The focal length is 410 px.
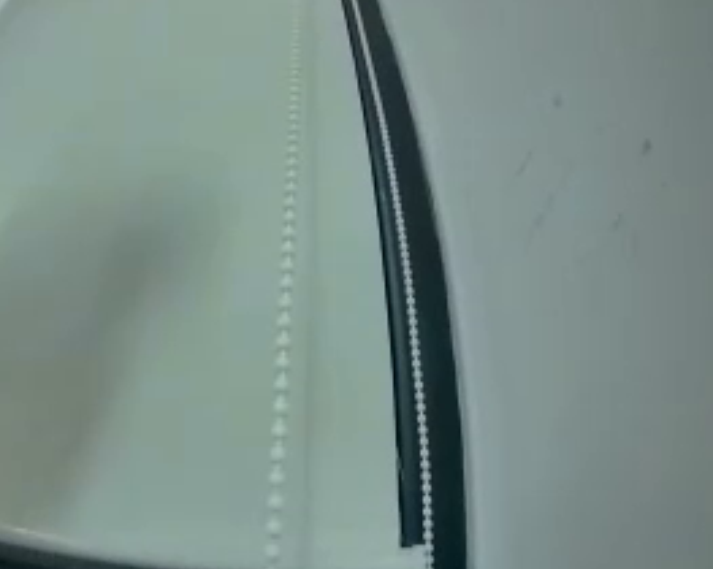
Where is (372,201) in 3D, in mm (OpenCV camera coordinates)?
(11, -54, 280)

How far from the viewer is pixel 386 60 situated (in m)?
0.363

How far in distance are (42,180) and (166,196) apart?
165mm

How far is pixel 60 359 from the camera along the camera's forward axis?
239mm

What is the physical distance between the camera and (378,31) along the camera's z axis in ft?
1.273

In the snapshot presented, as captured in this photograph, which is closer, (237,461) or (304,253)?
(237,461)

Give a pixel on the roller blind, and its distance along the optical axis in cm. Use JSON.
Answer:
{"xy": [82, 253], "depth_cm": 28.5}

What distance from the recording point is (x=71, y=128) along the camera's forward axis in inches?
14.44

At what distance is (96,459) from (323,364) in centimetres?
15.6

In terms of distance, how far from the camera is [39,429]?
208 millimetres

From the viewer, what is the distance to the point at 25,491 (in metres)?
0.189

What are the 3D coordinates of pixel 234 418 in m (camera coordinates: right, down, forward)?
(-0.068, 0.075, 0.216)

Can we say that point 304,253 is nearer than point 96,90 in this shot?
Yes

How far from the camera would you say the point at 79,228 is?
297 millimetres

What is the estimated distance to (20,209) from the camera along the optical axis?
322 millimetres

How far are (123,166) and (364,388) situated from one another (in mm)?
279

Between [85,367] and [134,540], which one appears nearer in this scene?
[134,540]

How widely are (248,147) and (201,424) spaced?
0.693ft

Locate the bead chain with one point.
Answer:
[286,253]
